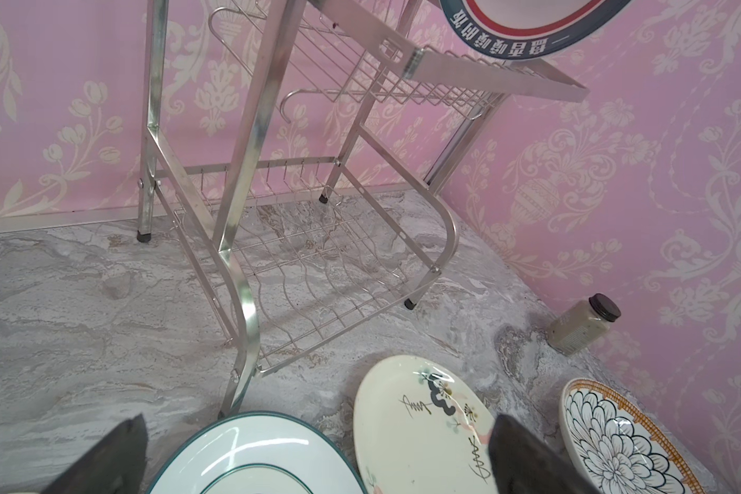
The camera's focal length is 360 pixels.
Question: What's the spacing between the jaw tips and the white plate at pixel x=256, y=489 in cm? Tell me briefly.
Answer: Roughly 26.2 centimeters.

